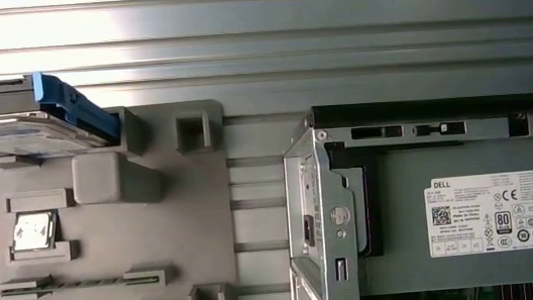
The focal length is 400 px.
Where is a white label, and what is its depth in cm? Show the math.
Location: (497, 212)
Edges: (492, 173), (499, 251)
Apparent span = √((499 - 492)² + (251 - 173)²) = 78 px
Actual span ≈ 4.2 cm
Distance from the camera = focal length · actual span / apparent span = 400 · 4.2 / 78 = 21.5 cm
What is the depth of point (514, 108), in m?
0.208
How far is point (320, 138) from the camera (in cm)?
20.7
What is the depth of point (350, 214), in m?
0.201
